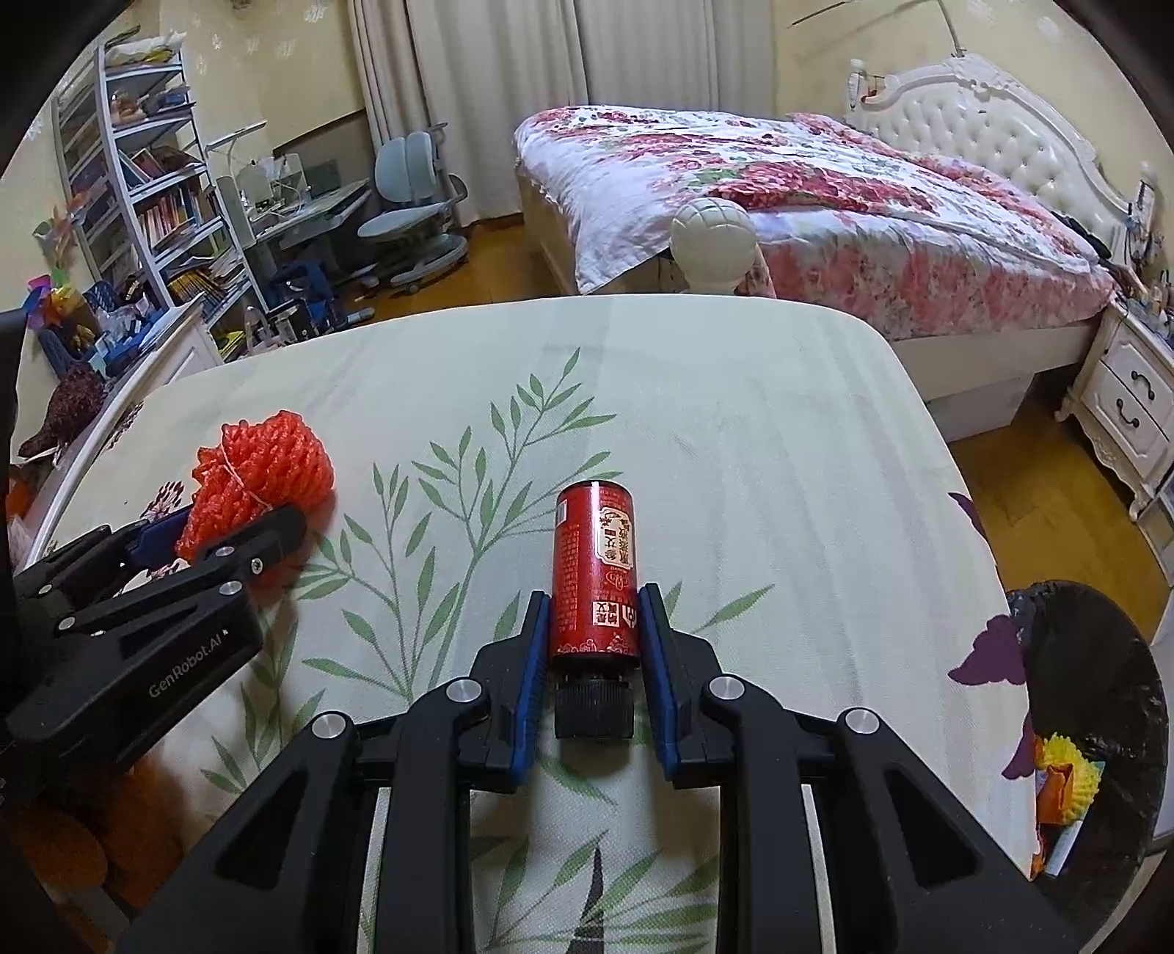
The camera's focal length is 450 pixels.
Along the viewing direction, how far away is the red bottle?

11 cm.

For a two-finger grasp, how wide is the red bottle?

2 cm.

